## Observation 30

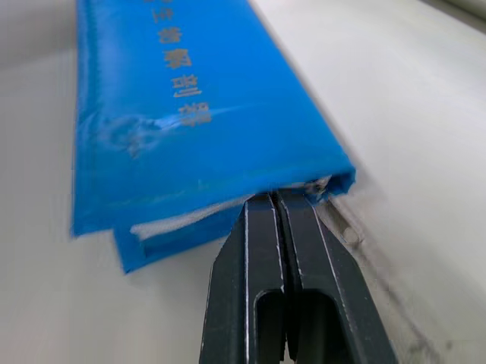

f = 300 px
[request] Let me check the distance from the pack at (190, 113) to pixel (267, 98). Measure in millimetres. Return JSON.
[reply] {"answer_mm": 30}
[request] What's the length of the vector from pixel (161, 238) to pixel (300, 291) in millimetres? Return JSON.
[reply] {"answer_mm": 52}
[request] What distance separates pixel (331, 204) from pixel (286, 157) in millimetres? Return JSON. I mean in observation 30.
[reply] {"answer_mm": 31}
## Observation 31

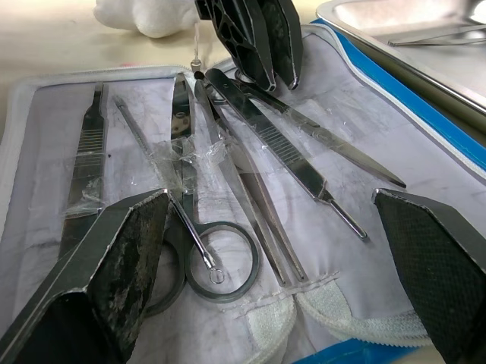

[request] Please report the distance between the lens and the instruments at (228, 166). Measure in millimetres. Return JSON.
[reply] {"answer_mm": 118}
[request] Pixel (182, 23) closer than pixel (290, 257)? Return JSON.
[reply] {"answer": false}
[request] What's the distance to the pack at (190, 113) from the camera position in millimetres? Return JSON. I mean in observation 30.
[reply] {"answer_mm": 108}
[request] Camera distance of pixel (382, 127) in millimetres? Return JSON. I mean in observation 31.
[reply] {"answer_mm": 133}
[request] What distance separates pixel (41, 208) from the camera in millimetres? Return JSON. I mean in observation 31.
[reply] {"answer_mm": 102}
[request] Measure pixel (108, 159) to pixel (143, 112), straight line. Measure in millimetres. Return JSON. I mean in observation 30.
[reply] {"answer_mm": 23}
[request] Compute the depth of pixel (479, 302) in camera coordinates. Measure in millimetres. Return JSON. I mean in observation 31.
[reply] {"answer_mm": 56}
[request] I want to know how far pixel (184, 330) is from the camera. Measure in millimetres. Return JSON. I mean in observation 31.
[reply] {"answer_mm": 81}
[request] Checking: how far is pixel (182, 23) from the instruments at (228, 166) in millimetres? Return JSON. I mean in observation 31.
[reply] {"answer_mm": 149}
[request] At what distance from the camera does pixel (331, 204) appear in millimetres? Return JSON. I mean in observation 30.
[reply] {"answer_mm": 111}
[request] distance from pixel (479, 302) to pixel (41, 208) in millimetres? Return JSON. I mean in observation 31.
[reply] {"answer_mm": 124}
